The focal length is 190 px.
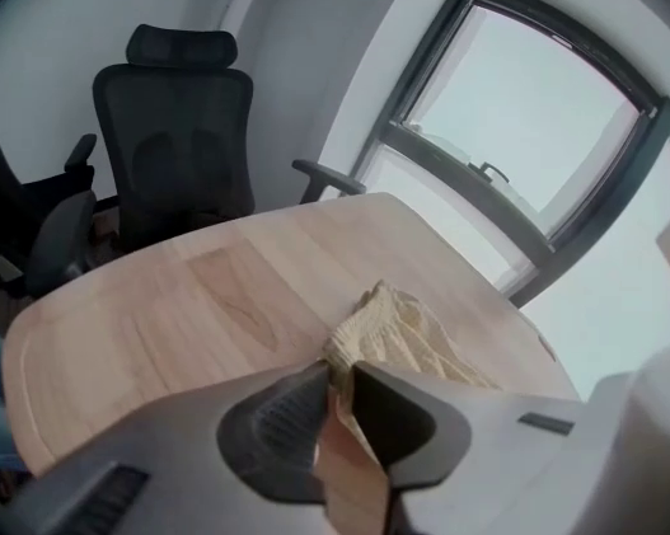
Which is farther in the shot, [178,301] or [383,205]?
[383,205]

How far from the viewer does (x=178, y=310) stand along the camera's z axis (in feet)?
0.441

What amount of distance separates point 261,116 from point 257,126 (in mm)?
52

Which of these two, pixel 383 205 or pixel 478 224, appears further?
pixel 478 224

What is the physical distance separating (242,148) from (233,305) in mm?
660

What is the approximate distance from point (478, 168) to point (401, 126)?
0.365 m

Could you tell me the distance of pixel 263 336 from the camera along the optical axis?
6.02 inches

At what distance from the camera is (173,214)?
1.520 feet

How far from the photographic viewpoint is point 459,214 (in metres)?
0.710

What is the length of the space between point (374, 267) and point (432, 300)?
0.358 ft

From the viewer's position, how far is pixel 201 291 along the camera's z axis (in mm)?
155

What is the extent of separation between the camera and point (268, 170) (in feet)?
2.640

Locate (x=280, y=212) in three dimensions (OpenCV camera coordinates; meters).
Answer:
(-0.083, -0.083, 0.279)

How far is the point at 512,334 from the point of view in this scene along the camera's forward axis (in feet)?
1.039

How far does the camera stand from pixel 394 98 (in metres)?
0.605

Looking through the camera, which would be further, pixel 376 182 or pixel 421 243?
pixel 376 182

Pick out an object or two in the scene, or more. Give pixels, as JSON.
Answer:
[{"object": "pants", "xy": [401, 334]}]

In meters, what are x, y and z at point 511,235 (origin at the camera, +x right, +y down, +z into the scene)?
(0.696, -0.127, 0.586)
